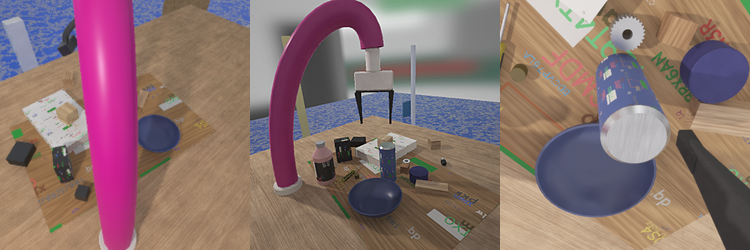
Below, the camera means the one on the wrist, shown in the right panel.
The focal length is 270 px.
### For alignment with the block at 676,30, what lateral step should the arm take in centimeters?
9.3 right

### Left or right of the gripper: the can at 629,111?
right

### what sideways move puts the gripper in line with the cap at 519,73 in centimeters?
7.0 left

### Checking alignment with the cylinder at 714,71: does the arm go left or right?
right

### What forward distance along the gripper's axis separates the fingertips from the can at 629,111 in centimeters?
6.0

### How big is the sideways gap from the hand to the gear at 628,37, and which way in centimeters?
4.9 right

